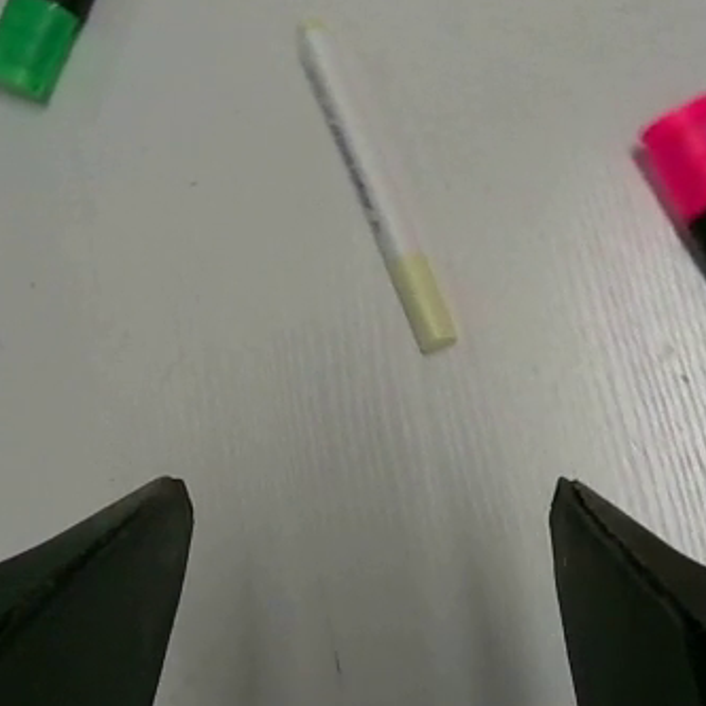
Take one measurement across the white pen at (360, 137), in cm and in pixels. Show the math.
Real span ~ 12.4 cm
Opposite edges: (313, 21), (446, 345)
Span in the image = sqrt((446 - 313)**2 + (345 - 21)**2) = 350 px
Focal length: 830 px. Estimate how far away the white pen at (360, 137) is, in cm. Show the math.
Distance = focal length * real span / span in the image = 830 * 12.4 / 350 = 29.4 cm
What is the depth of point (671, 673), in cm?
8.8
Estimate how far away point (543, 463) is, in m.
0.264
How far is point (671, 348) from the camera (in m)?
0.261
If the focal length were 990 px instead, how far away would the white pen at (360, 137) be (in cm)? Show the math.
Distance = focal length * real span / span in the image = 990 * 12.4 / 350 = 35.1 cm
